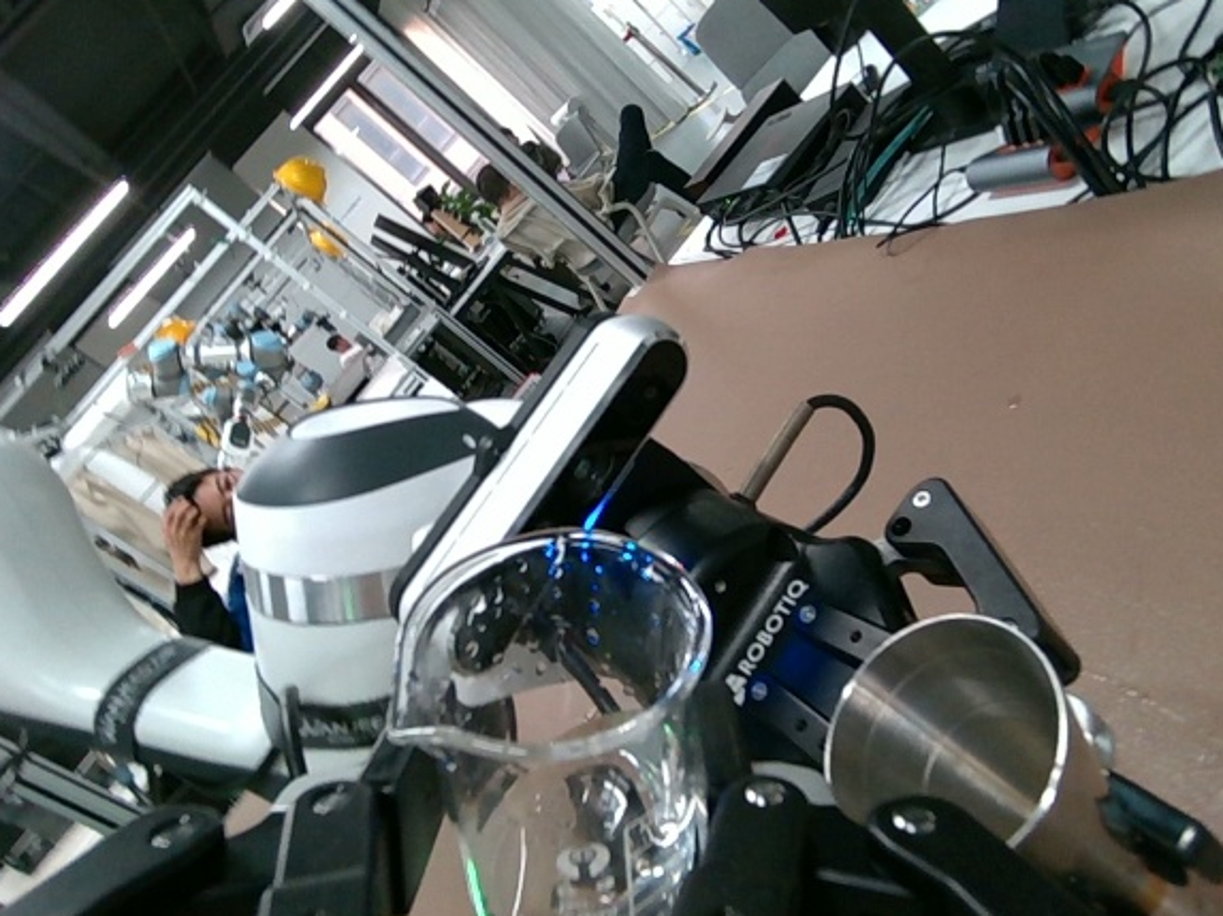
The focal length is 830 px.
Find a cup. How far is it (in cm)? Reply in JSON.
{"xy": [551, 658], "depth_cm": 16.0}
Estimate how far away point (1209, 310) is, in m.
0.438
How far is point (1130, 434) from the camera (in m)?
0.429
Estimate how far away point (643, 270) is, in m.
1.400
